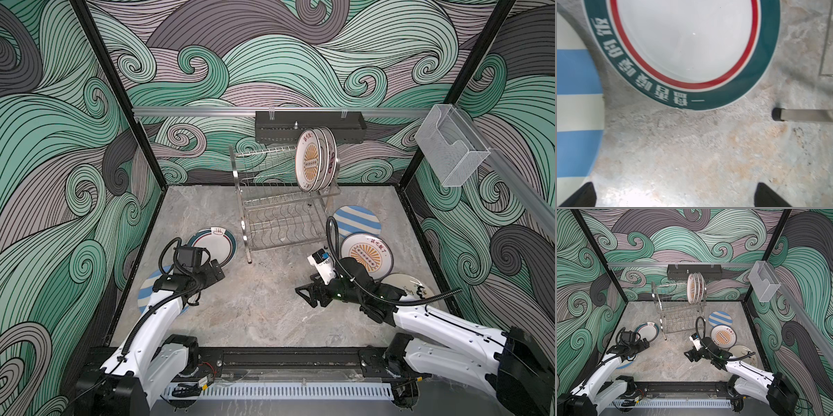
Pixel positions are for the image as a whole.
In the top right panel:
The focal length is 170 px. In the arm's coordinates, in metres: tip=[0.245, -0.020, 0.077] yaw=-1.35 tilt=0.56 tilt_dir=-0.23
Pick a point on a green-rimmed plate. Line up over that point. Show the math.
Green-rimmed plate: pixel (684, 19)
Where the gripper would land: (653, 152)
Offset right in the image: about 0.030 m
Offset up in the image: about 0.125 m
Image right, in the arm's axes = (cos(yaw), sin(yaw)) = (cos(-1.35), sin(-1.35)) = (0.219, -0.976)
Image up, in the arm's axes = (-sin(yaw), cos(yaw)) = (0.976, 0.219)
Move = offset right * image right + offset up * image up = 0.030 * (0.219, -0.976) + 0.125 * (0.976, 0.219) = (0.129, -0.002) m
New position = tip + move = (0.245, -0.020) + (0.129, -0.002) = (0.374, -0.022) m
Length of the move = sqrt(0.129^2 + (-0.002)^2) = 0.129 m
Lined up before the move (within 0.02 m)? 0.129 >= 0.02, so no
